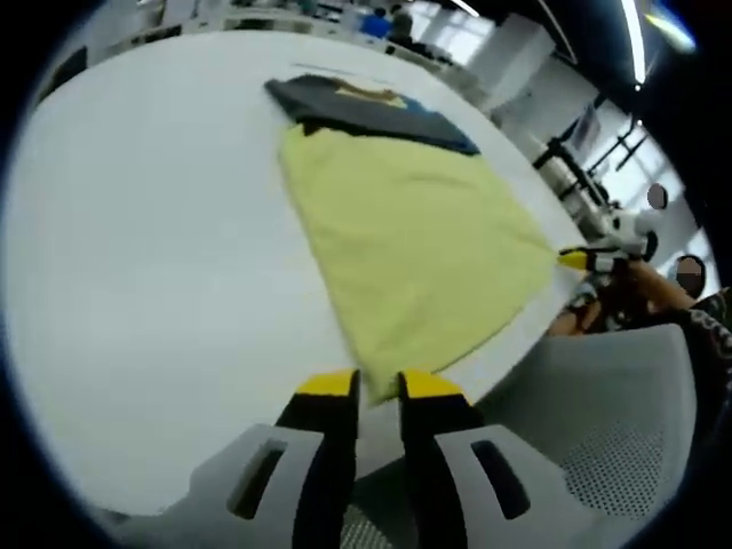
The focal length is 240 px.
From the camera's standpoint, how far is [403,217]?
19.7 centimetres

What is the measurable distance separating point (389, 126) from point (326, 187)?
160mm

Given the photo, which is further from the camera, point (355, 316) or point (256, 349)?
point (355, 316)

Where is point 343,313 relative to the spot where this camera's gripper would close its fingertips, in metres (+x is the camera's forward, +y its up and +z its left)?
(0.011, 0.025, 0.016)

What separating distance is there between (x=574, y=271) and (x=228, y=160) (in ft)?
1.767

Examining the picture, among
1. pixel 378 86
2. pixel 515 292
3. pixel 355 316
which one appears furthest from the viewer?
pixel 378 86

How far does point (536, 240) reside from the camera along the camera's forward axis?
1.017 ft

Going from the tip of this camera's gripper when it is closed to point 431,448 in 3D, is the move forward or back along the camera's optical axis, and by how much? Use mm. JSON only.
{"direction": "back", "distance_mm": 69}

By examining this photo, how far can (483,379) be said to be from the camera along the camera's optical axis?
15.2cm

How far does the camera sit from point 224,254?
121 mm

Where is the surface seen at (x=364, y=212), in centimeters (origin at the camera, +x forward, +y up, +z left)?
(18.2, 4.3, 0.9)

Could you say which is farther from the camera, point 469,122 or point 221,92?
point 469,122

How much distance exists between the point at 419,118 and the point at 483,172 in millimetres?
137

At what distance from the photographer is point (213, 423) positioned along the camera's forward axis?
78 millimetres

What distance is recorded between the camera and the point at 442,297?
171mm

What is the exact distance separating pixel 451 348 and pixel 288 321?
10.5 centimetres

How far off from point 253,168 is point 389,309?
14.7 cm

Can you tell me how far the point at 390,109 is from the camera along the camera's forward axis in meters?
0.315

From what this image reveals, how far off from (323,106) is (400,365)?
27.4cm

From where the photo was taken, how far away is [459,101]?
69.7 cm

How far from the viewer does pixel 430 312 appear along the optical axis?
0.160 meters

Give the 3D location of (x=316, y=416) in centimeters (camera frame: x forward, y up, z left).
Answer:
(7.3, -5.2, 2.1)

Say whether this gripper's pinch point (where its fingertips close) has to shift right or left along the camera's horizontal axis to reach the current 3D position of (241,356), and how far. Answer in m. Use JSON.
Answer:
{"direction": "left", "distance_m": 0.063}

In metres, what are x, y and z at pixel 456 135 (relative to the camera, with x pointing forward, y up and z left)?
(0.362, 0.233, -0.141)

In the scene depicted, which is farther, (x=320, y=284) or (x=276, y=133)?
(x=276, y=133)

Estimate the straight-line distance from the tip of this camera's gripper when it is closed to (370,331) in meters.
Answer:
0.019

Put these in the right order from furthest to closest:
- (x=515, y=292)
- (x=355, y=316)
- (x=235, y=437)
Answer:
(x=515, y=292) → (x=355, y=316) → (x=235, y=437)
